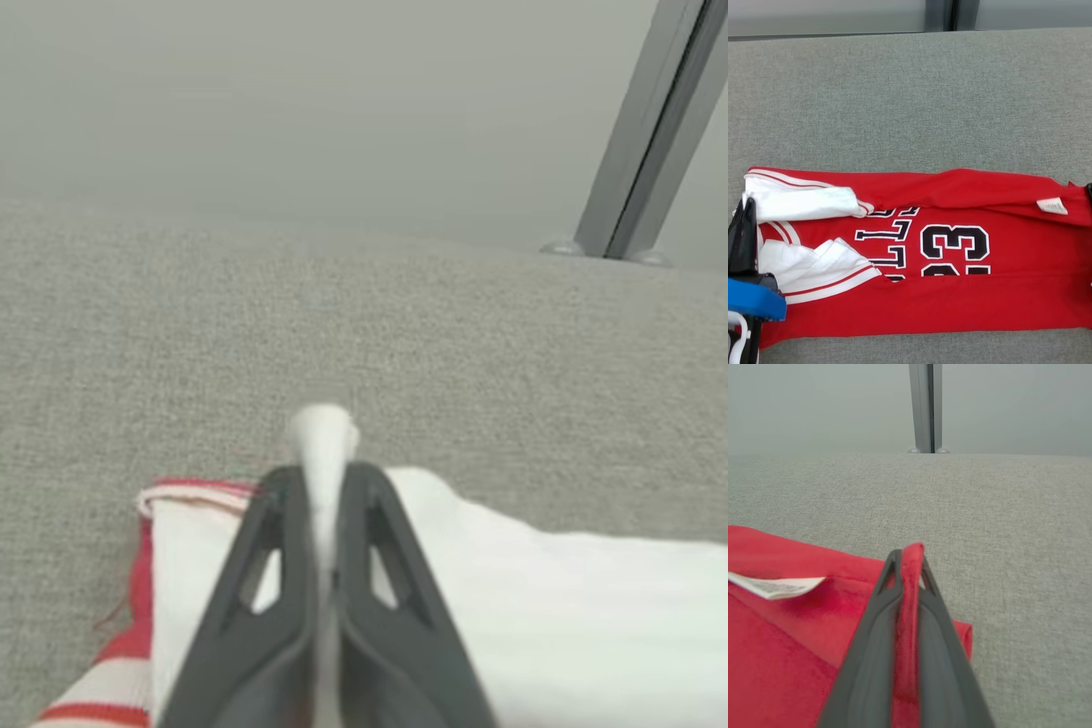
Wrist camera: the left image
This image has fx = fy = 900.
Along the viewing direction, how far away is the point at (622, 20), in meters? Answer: approximately 0.584 meters
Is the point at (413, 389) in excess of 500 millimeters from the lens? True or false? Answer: false
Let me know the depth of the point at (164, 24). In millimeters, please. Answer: approximately 564 millimeters
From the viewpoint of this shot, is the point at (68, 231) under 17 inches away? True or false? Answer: true
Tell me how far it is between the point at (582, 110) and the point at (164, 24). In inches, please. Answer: approximately 10.9 inches
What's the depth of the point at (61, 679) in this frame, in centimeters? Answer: approximately 15.4 centimeters
